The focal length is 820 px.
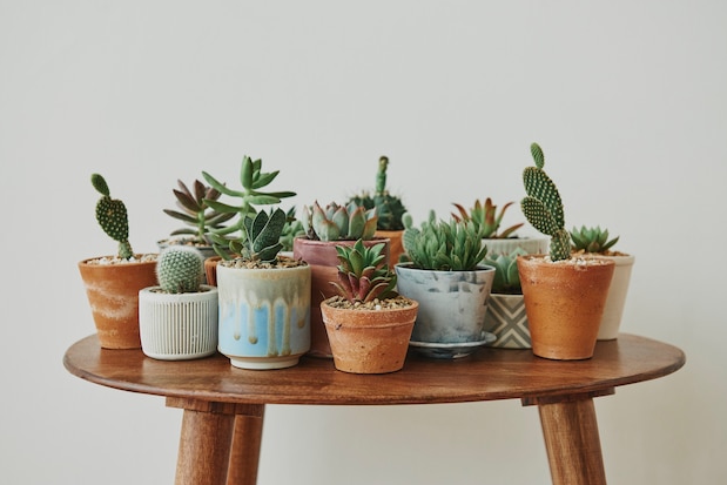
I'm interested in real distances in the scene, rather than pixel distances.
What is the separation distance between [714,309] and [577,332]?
33.9 inches

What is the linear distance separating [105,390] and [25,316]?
25cm

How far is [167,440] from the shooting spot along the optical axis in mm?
1949

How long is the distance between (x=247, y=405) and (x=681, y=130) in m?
1.25

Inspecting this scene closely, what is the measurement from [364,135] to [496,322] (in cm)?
78

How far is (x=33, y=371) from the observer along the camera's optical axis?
6.37 feet

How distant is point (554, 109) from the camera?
185 cm

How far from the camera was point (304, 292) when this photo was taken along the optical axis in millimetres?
1098

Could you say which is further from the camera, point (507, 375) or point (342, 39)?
point (342, 39)

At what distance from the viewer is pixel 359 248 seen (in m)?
1.08

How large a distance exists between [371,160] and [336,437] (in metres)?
0.66

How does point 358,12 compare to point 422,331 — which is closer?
point 422,331

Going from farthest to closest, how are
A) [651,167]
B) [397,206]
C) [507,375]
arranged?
[651,167], [397,206], [507,375]

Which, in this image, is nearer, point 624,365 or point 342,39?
point 624,365

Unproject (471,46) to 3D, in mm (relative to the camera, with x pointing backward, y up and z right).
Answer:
(-1864, 448, 247)

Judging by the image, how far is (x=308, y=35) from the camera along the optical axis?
6.21ft

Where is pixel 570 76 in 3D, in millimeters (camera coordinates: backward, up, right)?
(-1842, 374, 467)

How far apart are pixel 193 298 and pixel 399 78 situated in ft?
3.09

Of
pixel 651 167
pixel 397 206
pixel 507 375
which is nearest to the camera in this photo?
pixel 507 375

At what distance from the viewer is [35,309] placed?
1922mm

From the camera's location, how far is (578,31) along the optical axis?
6.01 feet

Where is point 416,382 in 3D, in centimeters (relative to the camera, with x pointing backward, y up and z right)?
(-102, -17, 7)

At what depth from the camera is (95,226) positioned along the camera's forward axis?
1.93 m
